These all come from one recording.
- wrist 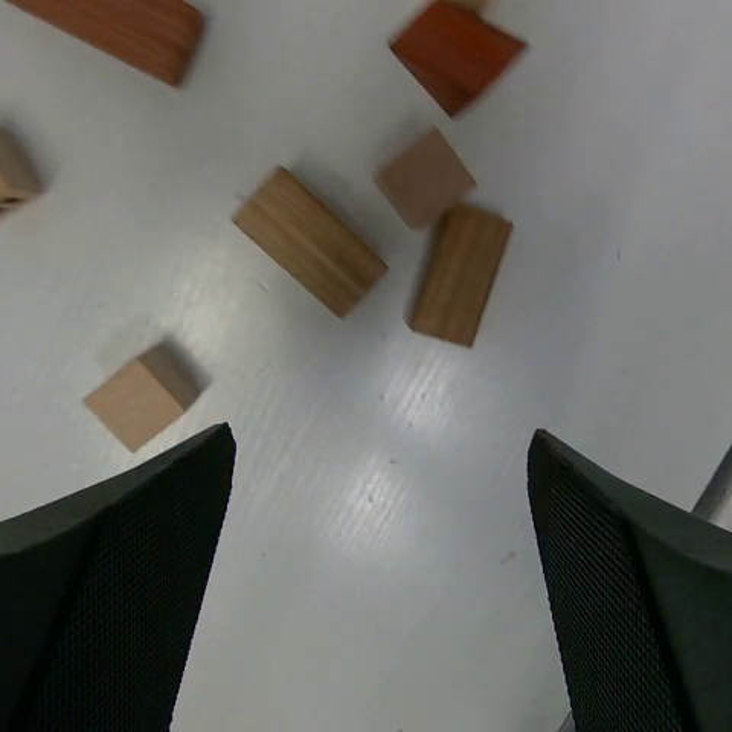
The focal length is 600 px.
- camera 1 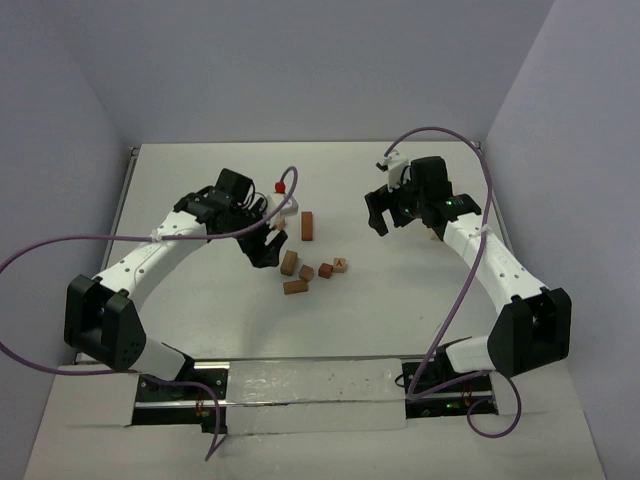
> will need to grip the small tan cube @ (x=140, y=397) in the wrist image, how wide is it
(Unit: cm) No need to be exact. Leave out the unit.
3
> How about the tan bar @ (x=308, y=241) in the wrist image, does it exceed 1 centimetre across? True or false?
true
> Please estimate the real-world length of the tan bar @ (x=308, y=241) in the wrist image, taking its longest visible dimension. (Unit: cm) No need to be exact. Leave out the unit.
6
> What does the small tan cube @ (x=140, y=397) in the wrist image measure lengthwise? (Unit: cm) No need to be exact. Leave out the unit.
5
